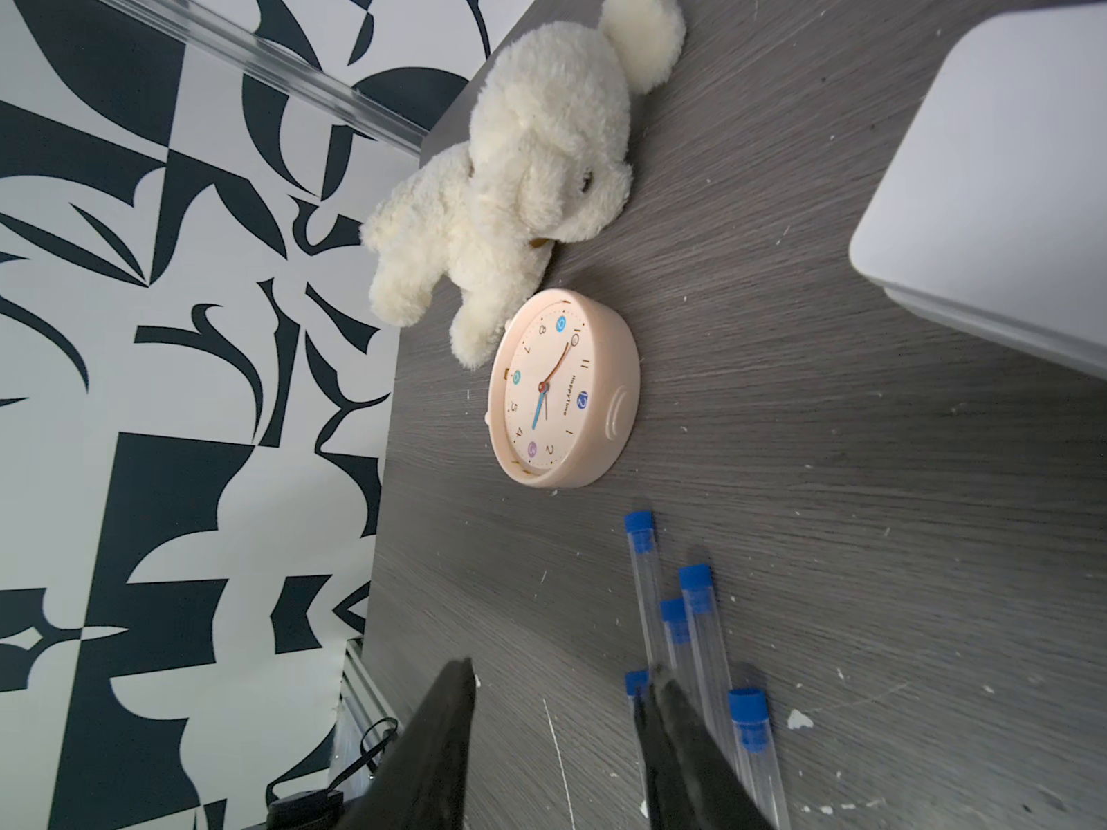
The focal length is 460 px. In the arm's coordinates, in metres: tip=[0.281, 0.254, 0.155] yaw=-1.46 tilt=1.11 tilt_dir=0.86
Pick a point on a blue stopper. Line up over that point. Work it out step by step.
Blue stopper: at (748, 704)
Spot straight below the gripper: (874, 623)
Error right in the picture ≈ -0.048 m
Error up in the picture ≈ -0.034 m
Picture right, in the arm's axes = (cos(yaw), sin(yaw)) = (cos(-1.46), sin(-1.46)) = (0.111, -0.994)
Picture up, in the arm's axes = (-sin(yaw), cos(yaw)) = (0.994, 0.111)
Move = error right × picture right + error up × picture up = -0.048 × (0.111, -0.994) + (-0.034) × (0.994, 0.111) = (-0.039, 0.044) m
New position = tip + move = (0.281, 0.254) + (-0.039, 0.044) = (0.242, 0.298) m
Length of the move = √((-0.039)² + 0.044²) = 0.059 m
Lined up before the move (within 0.02 m)? 0.059 ≥ 0.02, so no
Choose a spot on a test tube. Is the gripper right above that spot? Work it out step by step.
Test tube: at (757, 770)
Spot straight below the gripper: (874, 623)
Error right in the picture ≈ -0.050 m
Error up in the picture ≈ -0.059 m
Picture right, in the arm's axes = (cos(yaw), sin(yaw)) = (cos(-1.46), sin(-1.46)) = (0.111, -0.994)
Picture up, in the arm's axes = (-sin(yaw), cos(yaw)) = (0.994, 0.111)
Move = error right × picture right + error up × picture up = -0.050 × (0.111, -0.994) + (-0.059) × (0.994, 0.111) = (-0.064, 0.043) m
New position = tip + move = (0.281, 0.254) + (-0.064, 0.043) = (0.217, 0.297) m
Length of the move = √((-0.064)² + 0.043²) = 0.077 m
Lined up (within 0.02 m)? 0.077 ≥ 0.02, so no
